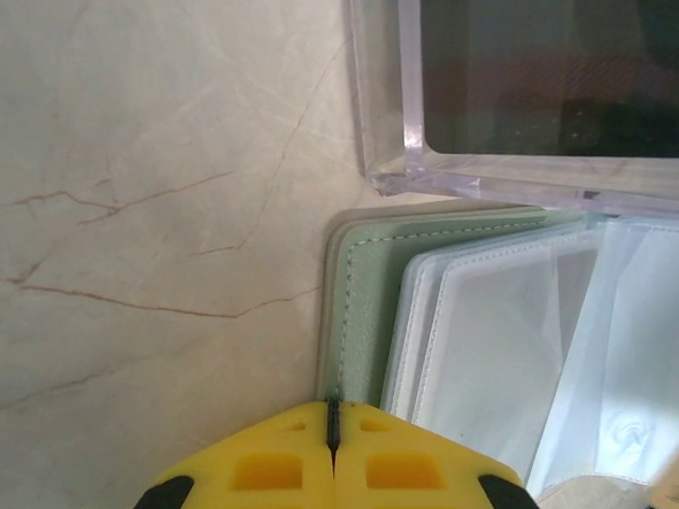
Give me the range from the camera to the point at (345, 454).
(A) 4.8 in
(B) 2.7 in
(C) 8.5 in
(B) 2.7 in
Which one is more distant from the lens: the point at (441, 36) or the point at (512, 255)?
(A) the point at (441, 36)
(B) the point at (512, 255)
(B) the point at (512, 255)
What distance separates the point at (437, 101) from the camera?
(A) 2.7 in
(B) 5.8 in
(A) 2.7 in
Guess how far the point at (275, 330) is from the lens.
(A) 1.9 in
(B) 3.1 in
(B) 3.1 in
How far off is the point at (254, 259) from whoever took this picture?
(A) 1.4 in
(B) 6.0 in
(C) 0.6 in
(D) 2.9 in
(D) 2.9 in
